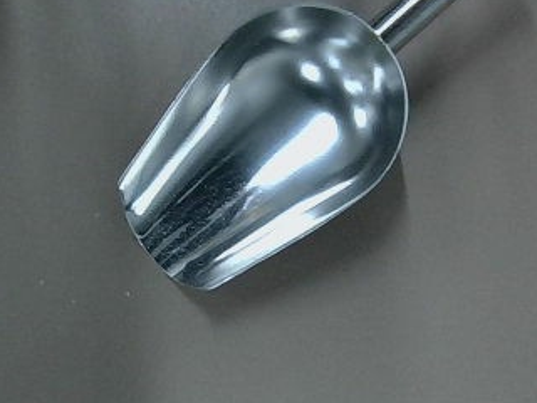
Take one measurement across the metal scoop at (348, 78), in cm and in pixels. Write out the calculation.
Physical size ≈ 8.1 cm
Edges: (299, 5), (399, 155)
Size in the image = √((399 − 299)² + (155 − 5)²) = 180 px
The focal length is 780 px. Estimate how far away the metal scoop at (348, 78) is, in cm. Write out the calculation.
Distance = focal length × physical size ÷ size in the image = 780 × 8.1 ÷ 180 = 35.1 cm
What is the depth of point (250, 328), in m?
0.380
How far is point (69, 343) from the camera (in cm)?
38.3
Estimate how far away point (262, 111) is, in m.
0.358
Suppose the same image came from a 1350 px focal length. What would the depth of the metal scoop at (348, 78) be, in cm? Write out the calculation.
Distance = focal length × physical size ÷ size in the image = 1350 × 8.1 ÷ 180 = 60.8 cm
